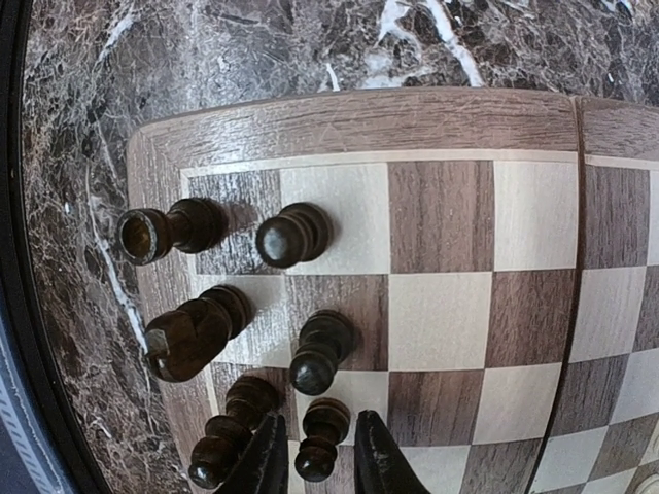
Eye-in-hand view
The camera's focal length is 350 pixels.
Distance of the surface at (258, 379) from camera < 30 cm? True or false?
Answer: True.
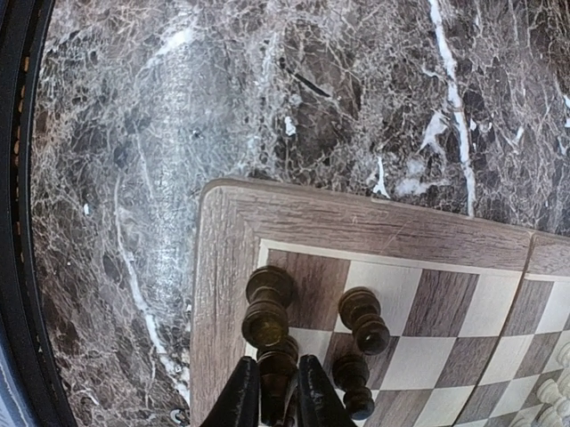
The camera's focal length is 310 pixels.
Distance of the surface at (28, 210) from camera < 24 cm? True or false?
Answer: True.
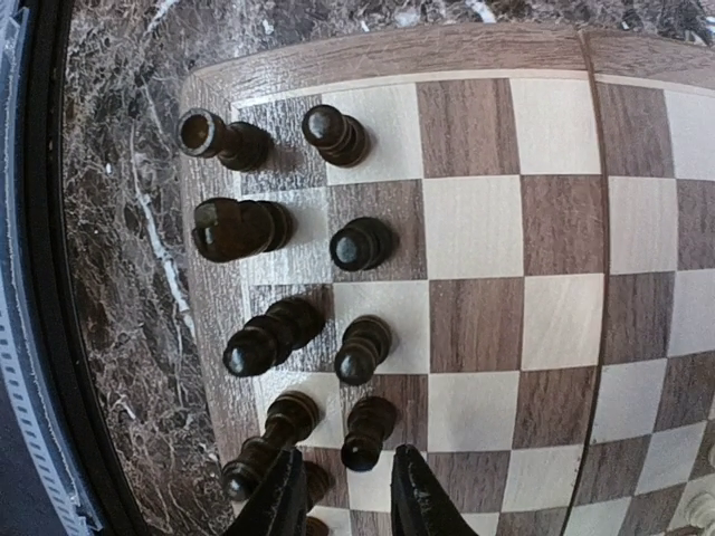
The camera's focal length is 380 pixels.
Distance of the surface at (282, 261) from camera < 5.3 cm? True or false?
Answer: False.
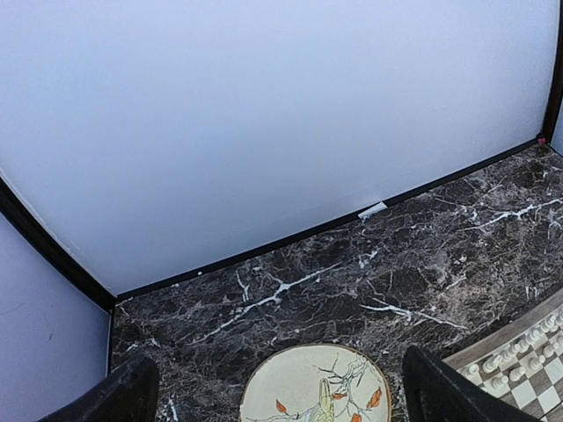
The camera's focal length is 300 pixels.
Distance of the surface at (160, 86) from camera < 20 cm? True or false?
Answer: False.
